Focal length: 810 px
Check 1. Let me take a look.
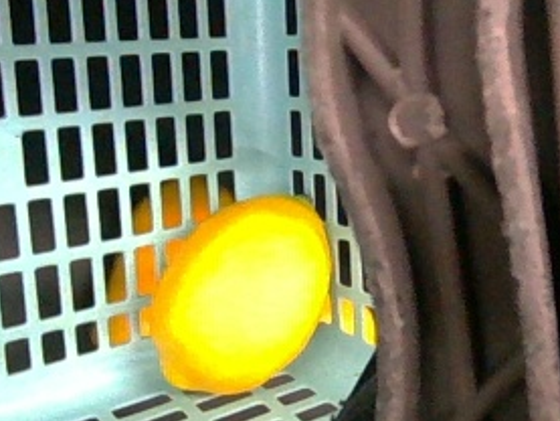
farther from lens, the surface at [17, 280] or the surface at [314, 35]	the surface at [17, 280]
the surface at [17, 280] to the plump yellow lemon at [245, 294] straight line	8.7 cm
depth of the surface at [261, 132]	36.5 cm
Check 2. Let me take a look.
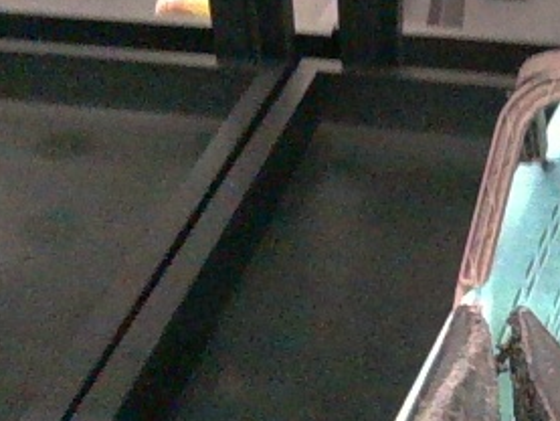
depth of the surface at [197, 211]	71.8 cm
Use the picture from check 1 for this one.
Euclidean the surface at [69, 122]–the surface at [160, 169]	4.1 cm
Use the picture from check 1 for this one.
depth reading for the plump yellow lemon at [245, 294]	33.0 cm
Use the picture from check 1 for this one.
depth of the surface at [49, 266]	33.5 cm
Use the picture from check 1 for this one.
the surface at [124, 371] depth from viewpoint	35.7 cm
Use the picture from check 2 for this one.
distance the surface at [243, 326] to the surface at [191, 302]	5.8 cm
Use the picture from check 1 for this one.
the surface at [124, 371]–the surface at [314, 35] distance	30.3 cm
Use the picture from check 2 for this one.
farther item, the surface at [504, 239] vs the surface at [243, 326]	the surface at [243, 326]
